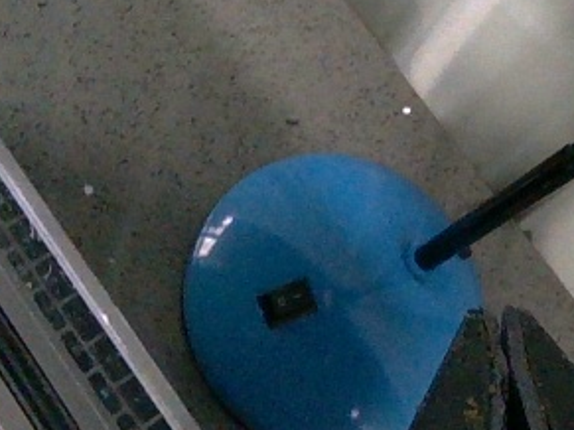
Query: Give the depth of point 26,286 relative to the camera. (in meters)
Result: 0.322 meters
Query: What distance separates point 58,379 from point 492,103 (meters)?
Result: 0.243 meters
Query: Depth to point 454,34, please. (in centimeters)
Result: 39.3 centimeters
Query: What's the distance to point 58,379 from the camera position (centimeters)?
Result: 31.1 centimeters
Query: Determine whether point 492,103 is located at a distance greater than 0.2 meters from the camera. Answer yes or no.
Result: yes
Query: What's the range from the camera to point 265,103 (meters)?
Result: 0.401 meters
